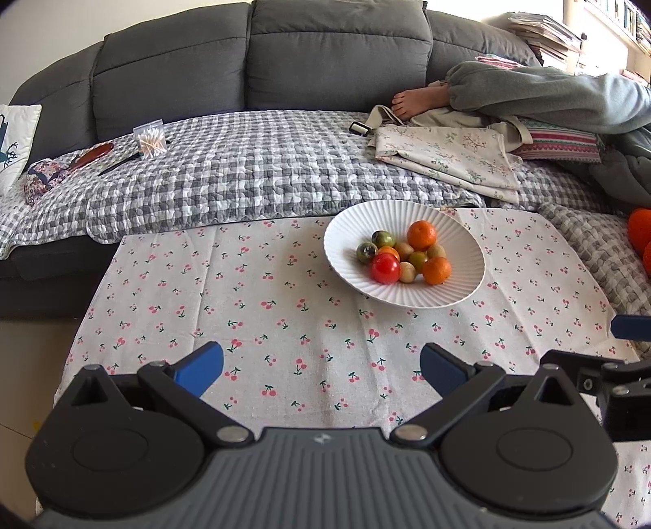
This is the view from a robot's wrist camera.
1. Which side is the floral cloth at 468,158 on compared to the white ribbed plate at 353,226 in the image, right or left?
Right.
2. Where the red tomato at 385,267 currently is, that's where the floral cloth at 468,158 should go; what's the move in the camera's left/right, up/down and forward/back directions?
248 mm to the left / 243 mm down / 224 mm back.
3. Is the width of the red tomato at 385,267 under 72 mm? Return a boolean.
True
